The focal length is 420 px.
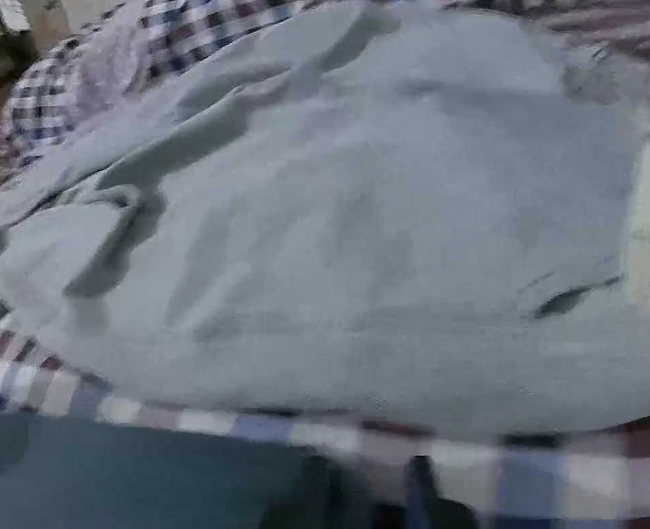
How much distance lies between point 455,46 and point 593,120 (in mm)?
192

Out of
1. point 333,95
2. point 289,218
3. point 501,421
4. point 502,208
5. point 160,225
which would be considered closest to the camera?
point 501,421

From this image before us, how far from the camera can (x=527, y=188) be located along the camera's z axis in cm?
19.0

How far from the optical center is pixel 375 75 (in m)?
0.338

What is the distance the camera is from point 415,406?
0.428 feet

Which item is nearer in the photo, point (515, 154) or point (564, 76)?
point (515, 154)

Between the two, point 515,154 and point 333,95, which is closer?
point 515,154

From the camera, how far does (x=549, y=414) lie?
0.381ft

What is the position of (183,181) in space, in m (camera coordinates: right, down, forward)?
(-0.104, -0.065, 0.294)

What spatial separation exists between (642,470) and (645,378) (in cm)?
3.5

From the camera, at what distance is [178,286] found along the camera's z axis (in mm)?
206

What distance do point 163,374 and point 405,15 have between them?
0.460 m

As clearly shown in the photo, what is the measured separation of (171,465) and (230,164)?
214 mm

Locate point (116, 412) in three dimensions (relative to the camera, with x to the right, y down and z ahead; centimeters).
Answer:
(-9.8, 6.2, 16.7)

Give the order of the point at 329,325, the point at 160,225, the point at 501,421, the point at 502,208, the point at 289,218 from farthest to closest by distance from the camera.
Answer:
the point at 160,225, the point at 289,218, the point at 502,208, the point at 329,325, the point at 501,421

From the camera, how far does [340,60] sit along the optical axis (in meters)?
0.388

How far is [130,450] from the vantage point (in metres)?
0.133

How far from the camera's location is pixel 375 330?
14.6 centimetres

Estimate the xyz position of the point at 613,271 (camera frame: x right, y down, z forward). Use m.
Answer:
(0.119, -0.003, 0.145)

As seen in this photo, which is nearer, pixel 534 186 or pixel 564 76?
pixel 534 186

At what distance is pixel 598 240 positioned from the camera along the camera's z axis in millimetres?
157

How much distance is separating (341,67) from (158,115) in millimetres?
205

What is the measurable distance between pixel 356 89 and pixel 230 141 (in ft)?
0.362
